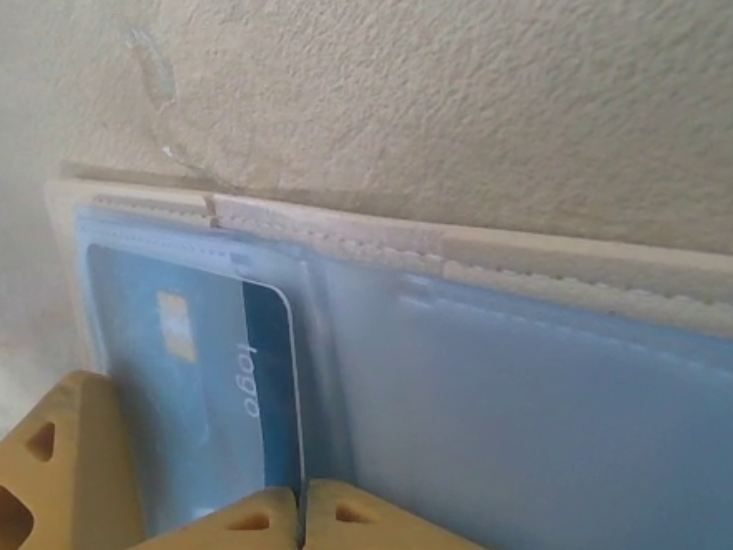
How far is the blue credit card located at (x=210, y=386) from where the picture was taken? About 105 millimetres.
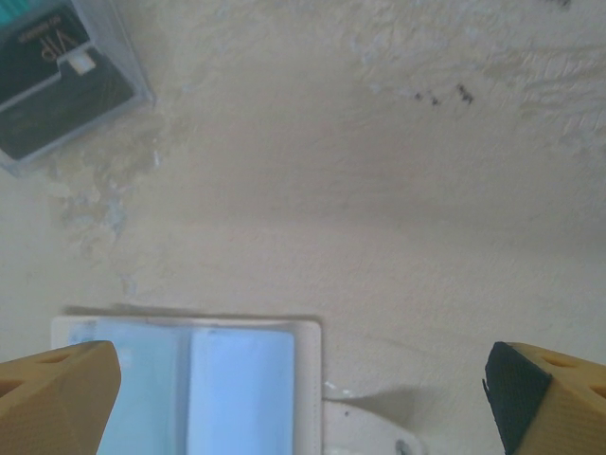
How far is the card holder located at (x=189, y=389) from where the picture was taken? About 206 millimetres.
